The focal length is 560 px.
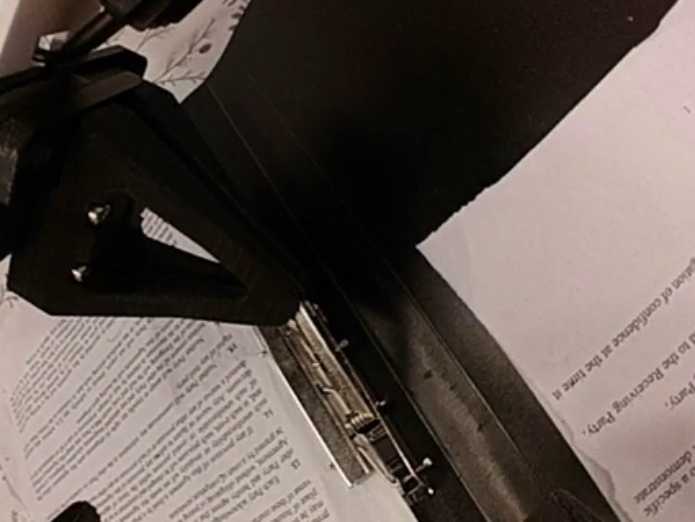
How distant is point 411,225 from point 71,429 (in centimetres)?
20.0

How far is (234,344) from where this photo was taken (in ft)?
0.691

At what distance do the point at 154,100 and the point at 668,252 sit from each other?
157 millimetres

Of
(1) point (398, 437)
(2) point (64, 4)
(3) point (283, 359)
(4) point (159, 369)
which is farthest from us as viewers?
(4) point (159, 369)

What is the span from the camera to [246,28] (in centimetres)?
25.0

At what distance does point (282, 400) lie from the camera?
19.4 cm

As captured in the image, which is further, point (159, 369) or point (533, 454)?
point (159, 369)

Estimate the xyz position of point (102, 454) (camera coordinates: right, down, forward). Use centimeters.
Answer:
(-11.5, 9.2, 23.6)

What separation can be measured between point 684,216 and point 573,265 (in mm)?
38

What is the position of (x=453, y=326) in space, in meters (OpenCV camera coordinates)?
(0.033, 0.020, 0.170)

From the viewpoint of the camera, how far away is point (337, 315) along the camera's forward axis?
191mm

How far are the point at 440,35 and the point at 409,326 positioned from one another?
107mm

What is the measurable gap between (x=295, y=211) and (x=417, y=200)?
0.163 ft

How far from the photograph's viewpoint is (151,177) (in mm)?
132

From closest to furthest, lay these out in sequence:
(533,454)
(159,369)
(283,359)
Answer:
(533,454), (283,359), (159,369)

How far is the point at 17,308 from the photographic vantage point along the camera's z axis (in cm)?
30.2

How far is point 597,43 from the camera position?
0.546ft

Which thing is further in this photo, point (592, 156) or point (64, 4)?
point (592, 156)

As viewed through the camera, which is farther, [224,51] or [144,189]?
[224,51]

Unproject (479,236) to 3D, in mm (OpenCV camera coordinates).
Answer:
(42, -8, 173)

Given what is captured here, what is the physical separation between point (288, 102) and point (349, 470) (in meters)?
0.146

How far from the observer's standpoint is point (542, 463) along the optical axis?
0.483ft

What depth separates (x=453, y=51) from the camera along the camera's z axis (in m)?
0.191
